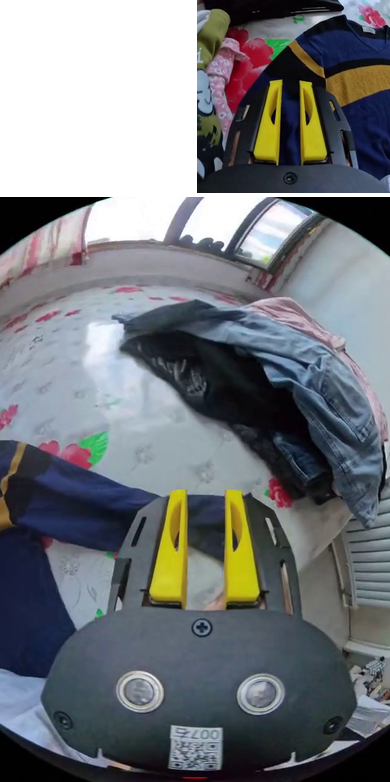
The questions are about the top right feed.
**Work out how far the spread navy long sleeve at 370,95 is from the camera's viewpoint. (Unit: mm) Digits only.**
283

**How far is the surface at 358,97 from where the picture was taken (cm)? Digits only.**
27.7

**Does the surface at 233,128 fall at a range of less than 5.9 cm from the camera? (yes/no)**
no

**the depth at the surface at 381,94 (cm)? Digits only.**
28.9

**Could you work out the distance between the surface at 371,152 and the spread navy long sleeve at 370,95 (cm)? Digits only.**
14.7

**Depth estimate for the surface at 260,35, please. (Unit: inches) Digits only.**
10.0

